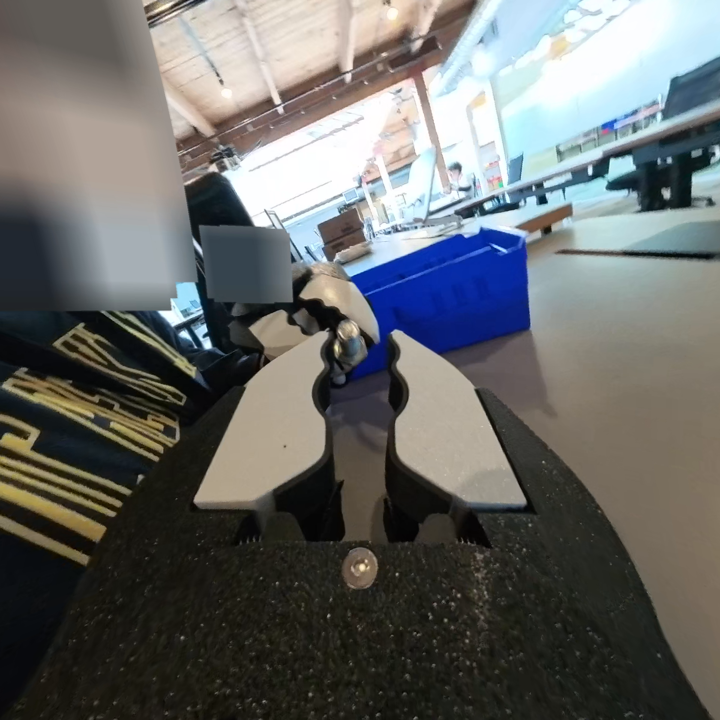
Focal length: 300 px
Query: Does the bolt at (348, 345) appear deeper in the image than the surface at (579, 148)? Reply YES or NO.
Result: NO
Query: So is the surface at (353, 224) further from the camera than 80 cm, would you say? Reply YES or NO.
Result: YES
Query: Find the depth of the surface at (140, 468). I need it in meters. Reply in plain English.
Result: In this image, the depth of the surface at (140, 468) is roughly 0.171 m.
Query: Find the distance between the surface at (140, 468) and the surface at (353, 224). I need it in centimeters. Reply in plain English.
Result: The distance from the surface at (140, 468) to the surface at (353, 224) is 206.3 cm.
